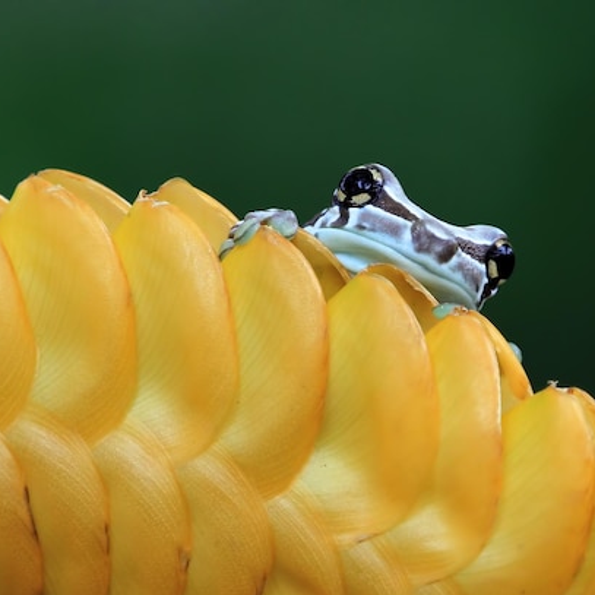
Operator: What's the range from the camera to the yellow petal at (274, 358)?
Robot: 18.5 cm
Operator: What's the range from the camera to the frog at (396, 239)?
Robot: 23.4 cm
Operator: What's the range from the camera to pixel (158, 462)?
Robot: 18.2 cm
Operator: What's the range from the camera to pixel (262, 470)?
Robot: 18.4 cm
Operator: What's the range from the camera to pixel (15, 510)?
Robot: 18.0 cm
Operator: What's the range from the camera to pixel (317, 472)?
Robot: 18.6 cm
